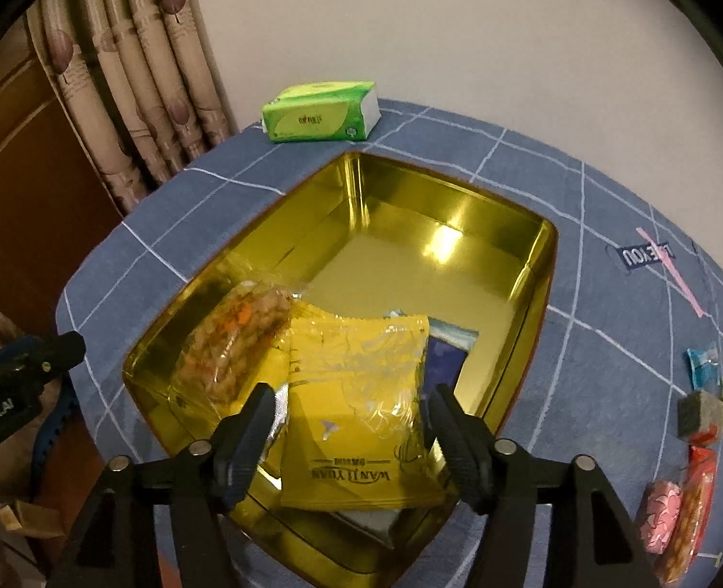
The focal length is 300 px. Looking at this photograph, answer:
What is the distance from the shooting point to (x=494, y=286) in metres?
0.194

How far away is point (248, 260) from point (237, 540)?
0.575 ft

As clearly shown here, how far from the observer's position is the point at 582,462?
5.6 cm

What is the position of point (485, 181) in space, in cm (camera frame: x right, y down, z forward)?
(12.7, -11.6, 26.9)

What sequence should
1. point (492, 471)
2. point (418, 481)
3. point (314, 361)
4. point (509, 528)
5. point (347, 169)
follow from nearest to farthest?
1. point (509, 528)
2. point (492, 471)
3. point (418, 481)
4. point (314, 361)
5. point (347, 169)

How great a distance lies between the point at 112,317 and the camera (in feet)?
0.679

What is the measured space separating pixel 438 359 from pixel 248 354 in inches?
3.93

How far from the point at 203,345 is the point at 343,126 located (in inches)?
11.70

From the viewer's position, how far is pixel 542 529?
101 millimetres

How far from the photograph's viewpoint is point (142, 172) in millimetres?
583

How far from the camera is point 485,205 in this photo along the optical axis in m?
0.193

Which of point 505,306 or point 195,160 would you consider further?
point 195,160

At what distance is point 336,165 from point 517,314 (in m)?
0.173

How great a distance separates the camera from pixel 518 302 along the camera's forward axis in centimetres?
18.5

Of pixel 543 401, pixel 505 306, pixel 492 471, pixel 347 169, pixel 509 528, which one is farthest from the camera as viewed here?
pixel 347 169

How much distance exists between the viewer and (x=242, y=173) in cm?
31.5

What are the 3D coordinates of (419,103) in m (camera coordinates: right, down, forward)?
(0.097, -0.314, 0.408)

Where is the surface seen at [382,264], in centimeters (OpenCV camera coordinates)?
(1.5, -2.1, 21.1)

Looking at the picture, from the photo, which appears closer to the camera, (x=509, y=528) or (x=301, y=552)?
(x=509, y=528)

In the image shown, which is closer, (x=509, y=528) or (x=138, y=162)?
(x=509, y=528)

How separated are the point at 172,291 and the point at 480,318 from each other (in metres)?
0.240

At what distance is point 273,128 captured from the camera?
1.100ft

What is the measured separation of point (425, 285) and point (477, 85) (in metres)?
0.356
